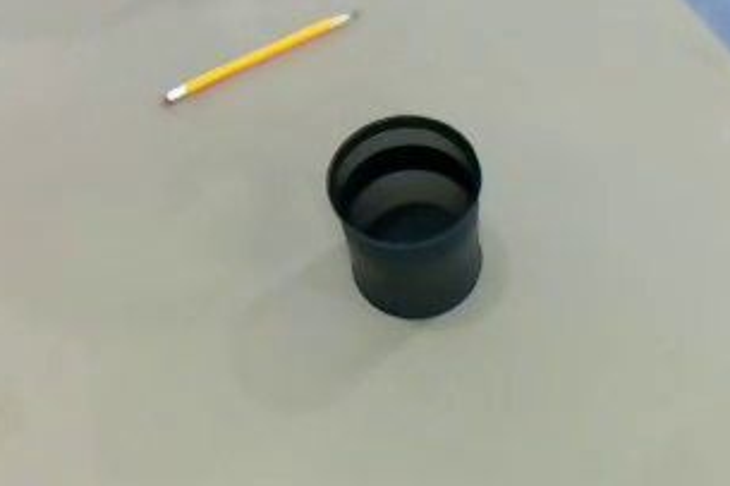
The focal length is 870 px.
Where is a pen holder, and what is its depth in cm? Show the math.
Location: (405, 178)
Opposite edges: (404, 116), (404, 317)
Apparent size = 317 - 116 = 201 px
Physical size ≈ 12.0 cm
Depth = focal length · physical size / apparent size = 870 · 12.0 / 201 = 51.9 cm
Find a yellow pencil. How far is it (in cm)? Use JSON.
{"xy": [297, 37], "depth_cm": 60.5}
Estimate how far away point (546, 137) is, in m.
0.573
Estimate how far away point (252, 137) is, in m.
0.582
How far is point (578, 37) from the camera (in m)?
0.602
